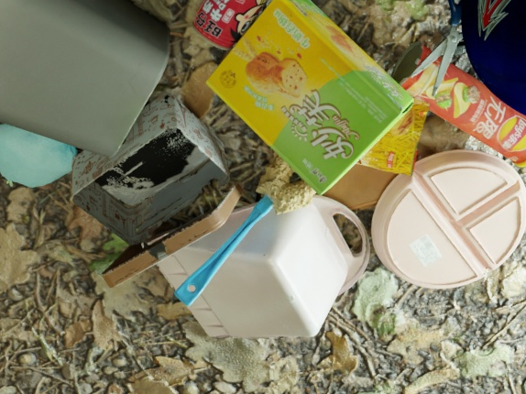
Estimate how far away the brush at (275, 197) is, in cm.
107.8
